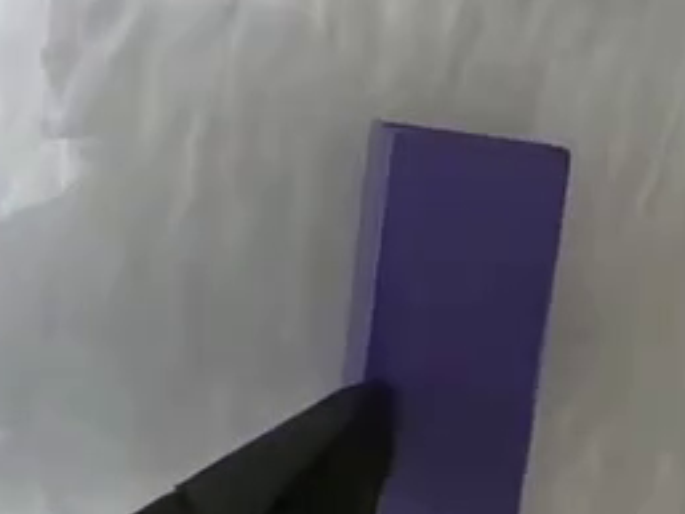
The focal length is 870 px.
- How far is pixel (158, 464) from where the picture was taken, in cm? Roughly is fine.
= 12
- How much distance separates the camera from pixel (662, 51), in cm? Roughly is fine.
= 12
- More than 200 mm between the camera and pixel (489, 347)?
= no
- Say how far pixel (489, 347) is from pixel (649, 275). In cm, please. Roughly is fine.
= 3
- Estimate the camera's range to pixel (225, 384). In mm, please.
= 119
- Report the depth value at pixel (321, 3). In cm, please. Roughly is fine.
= 11
